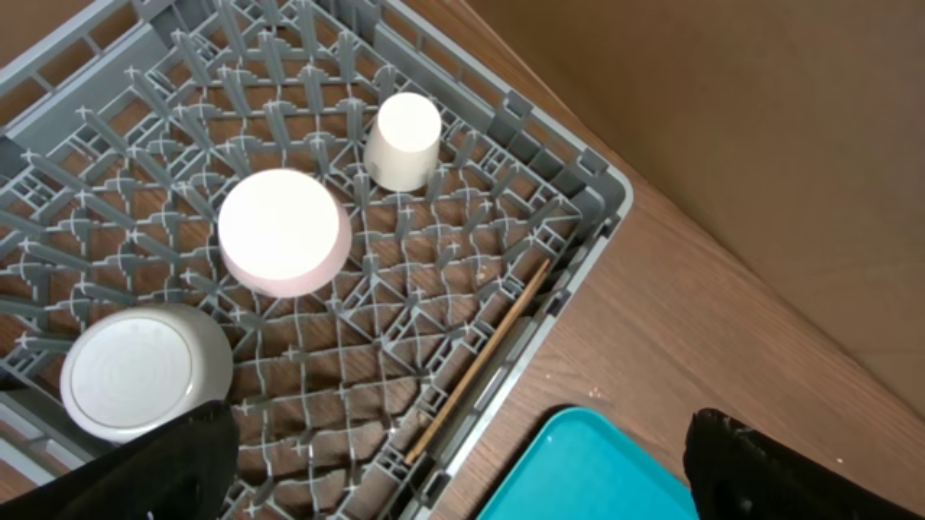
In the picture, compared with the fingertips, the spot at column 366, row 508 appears lower.
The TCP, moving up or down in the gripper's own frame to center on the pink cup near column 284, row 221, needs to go 7.4 cm down.
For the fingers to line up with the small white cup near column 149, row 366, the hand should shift 23.7 cm to the left.
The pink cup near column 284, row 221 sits 34.8 cm from the gripper's fingertips.
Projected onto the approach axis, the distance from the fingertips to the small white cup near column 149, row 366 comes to 21.0 cm.
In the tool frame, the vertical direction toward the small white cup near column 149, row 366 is down.
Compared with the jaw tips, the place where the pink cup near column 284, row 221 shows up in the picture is higher.
